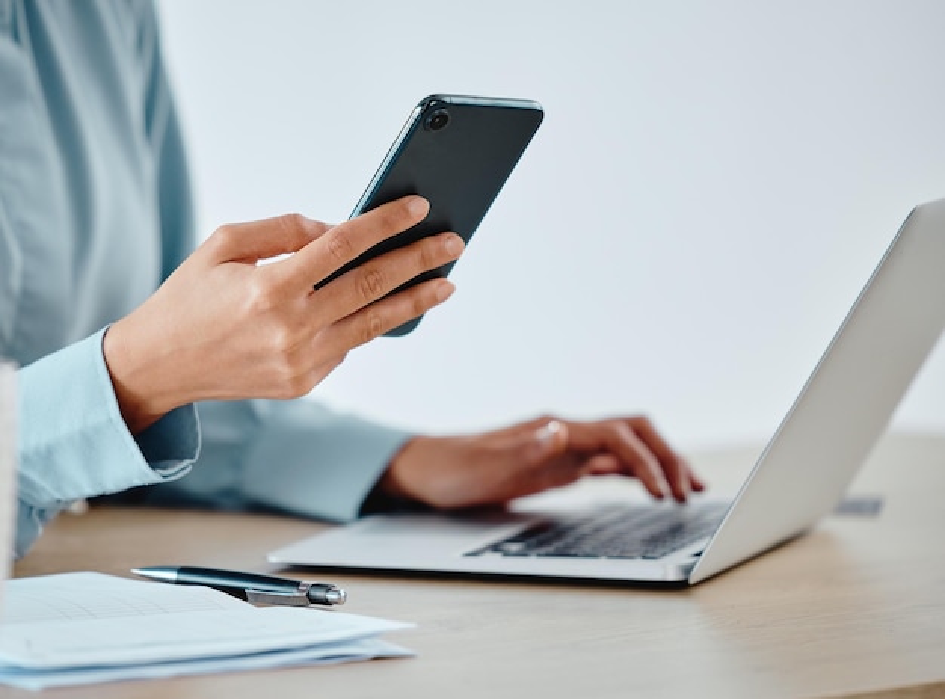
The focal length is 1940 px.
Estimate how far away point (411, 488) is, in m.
1.48
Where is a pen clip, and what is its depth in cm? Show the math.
Location: (278, 598)
Edge pixels: (246, 595), (310, 603)
Size in the image = sqrt((310 - 246)^2 + (603 - 595)^2) = 64 px
Physical size: about 3.6 cm
Distance from the camera = focal length * physical size / size in the image = 1940 * 3.6 / 64 = 109.1 cm
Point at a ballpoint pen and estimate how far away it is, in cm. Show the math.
Location: (249, 585)
Edge pixels: (132, 569), (346, 598)
Size in the image = sqrt((346 - 132)^2 + (598 - 569)^2) = 216 px
Physical size: about 12.3 cm
Distance from the camera = focal length * physical size / size in the image = 1940 * 12.3 / 216 = 110.5 cm
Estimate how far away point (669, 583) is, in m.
1.16
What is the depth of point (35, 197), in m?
1.48
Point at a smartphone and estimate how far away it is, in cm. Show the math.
Location: (449, 168)
Edge pixels: (325, 283), (506, 98)
Size in the image = sqrt((506 - 325)^2 + (283 - 98)^2) = 259 px
Physical size: about 15.2 cm
Distance from the camera = focal length * physical size / size in the image = 1940 * 15.2 / 259 = 113.9 cm
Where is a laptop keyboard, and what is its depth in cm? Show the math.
Location: (615, 533)
Edge pixels: (467, 554), (723, 515)
Size in the image = sqrt((723 - 467)^2 + (554 - 515)^2) = 259 px
Physical size: about 17.7 cm
Distance from the camera = focal length * physical size / size in the image = 1940 * 17.7 / 259 = 132.6 cm
